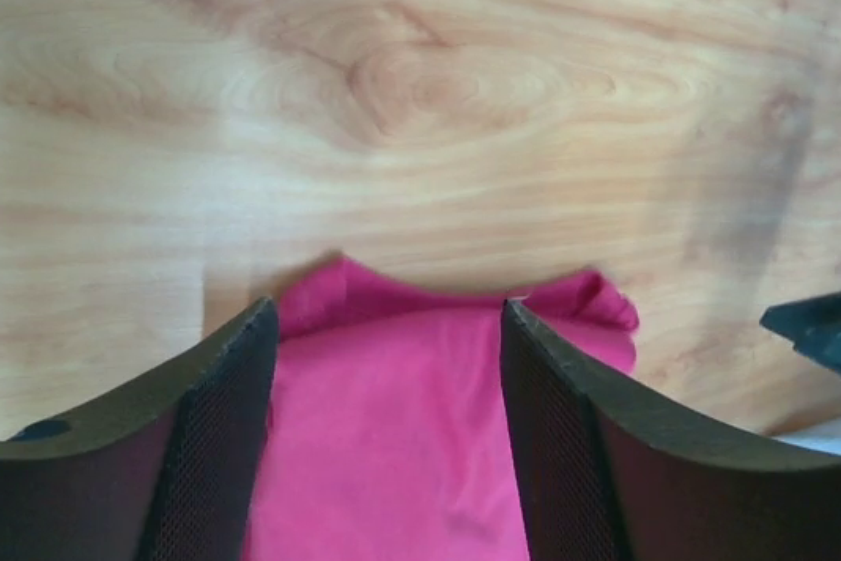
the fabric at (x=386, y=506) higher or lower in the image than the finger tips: Lower.
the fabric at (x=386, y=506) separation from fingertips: 5.9 inches.
